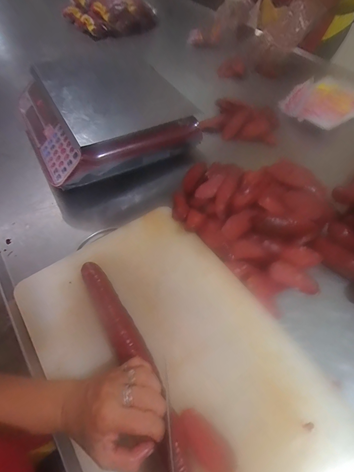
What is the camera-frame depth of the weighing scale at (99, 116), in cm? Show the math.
Edge pixels: (20, 111), (199, 111)
Actual span across the view ≈ 40.3 cm
Apparent span = 199 - 20 = 179 px
Focal length ≈ 260 px
Depth = focal length · actual span / apparent span = 260 · 40.3 / 179 = 58.5 cm
